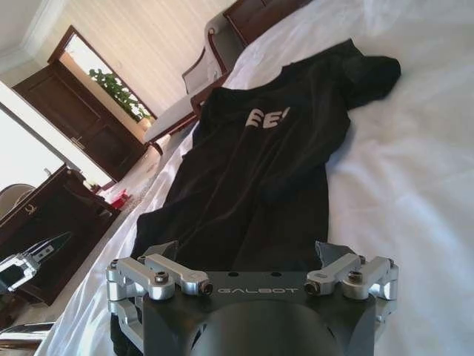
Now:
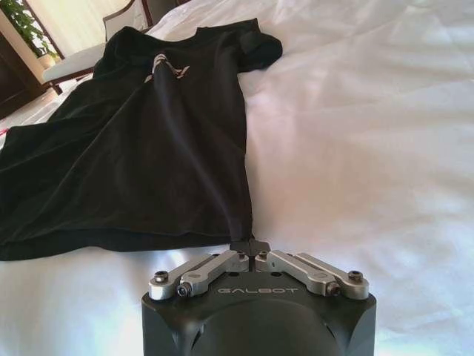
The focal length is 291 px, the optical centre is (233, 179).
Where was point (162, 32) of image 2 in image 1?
[243, 77]
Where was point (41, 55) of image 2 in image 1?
[139, 120]
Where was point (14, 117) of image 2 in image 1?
[128, 177]
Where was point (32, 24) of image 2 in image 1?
[129, 97]
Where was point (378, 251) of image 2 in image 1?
out of view
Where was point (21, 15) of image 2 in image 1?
[121, 93]
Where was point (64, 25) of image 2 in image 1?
[153, 90]
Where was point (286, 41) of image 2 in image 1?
[401, 58]
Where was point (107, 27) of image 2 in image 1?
[186, 82]
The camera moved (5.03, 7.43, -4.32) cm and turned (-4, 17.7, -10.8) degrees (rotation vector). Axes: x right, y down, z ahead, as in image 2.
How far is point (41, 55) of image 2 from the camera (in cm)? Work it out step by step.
Same point in image 1: (139, 120)
Lens distortion: small
With the camera's turn undone = (139, 120) rotated by (4, -17.7, 10.8) degrees = (40, 58)
Shift in y = 58 - 55 = 3 px, too small to triangulate
Estimated depth ~ 473.4 cm
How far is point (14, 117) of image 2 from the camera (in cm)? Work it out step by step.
Same point in image 1: (128, 177)
Lens distortion: small
With the camera's turn undone = (128, 177) rotated by (4, -17.7, 10.8) degrees = (14, 121)
Shift in y = 121 - 117 = 4 px, too small to triangulate
Estimated depth ~ 394.4 cm
